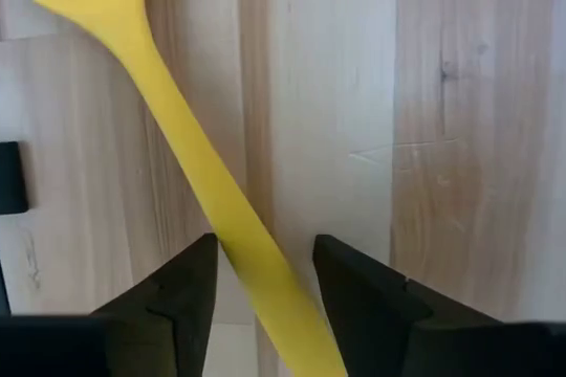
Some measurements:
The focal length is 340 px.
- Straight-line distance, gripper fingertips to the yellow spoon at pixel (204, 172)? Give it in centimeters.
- 3.3 centimeters
